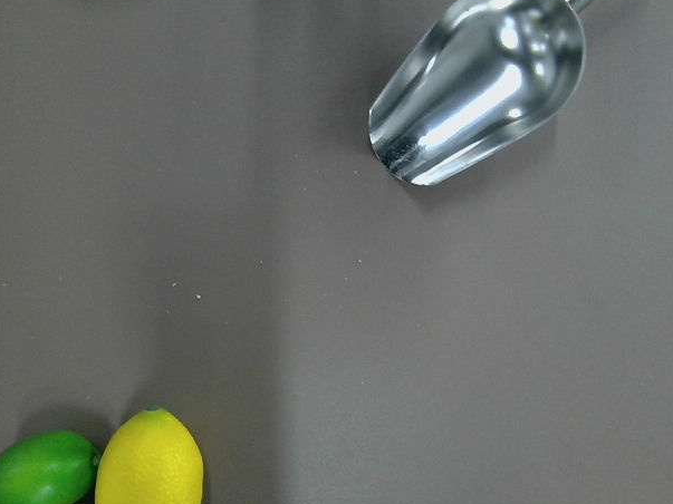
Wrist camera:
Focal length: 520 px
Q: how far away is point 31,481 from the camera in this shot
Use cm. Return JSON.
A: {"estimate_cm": 32.0}
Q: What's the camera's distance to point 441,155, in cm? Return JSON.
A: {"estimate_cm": 34.7}
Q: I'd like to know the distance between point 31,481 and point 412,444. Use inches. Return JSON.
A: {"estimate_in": 9.8}
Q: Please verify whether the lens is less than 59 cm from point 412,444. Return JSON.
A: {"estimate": true}
